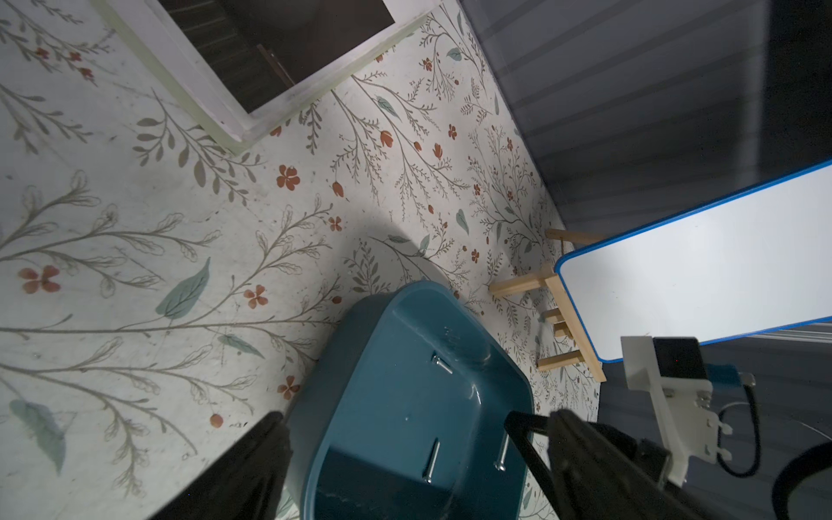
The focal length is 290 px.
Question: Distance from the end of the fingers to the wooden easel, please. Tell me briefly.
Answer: Straight-line range from the fingertips to the wooden easel: 34.3 centimetres.

